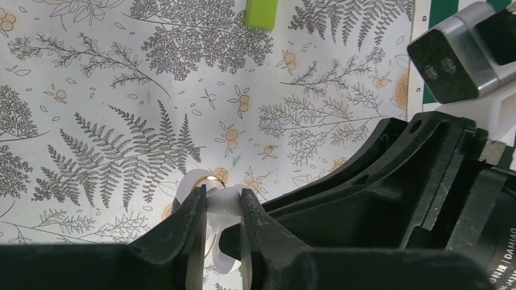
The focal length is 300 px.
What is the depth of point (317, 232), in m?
0.150
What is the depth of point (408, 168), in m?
0.133
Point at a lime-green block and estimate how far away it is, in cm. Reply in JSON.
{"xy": [266, 18], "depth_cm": 27.0}
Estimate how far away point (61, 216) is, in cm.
28.1
